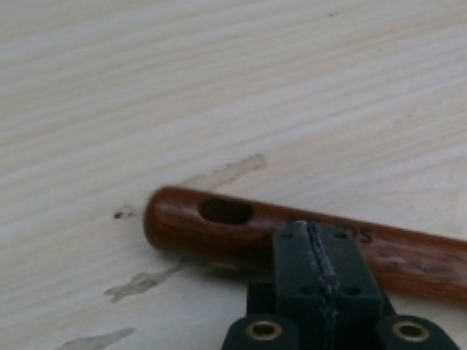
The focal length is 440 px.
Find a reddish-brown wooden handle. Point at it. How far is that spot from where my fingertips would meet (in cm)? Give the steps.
Where the fingertips would meet: pixel (308, 262), depth: about 11.4 cm
Reddish-brown wooden handle: pixel (407, 264), depth: about 9.4 cm
Ahead = object depth - fingertip depth = 9.4 - 11.4 = -2.0 cm
Right of the fingertips: about 1.9 cm
Down from the fingertips: about -0.1 cm
Total distance = sqrt(ahead^2 + right^2 + down^2) = sqrt((-2.0)^2 + 1.9^2 + (-0.1)^2) = 2.8 cm
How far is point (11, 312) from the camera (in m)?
0.122
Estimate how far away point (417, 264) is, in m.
0.093
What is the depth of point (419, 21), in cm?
18.1
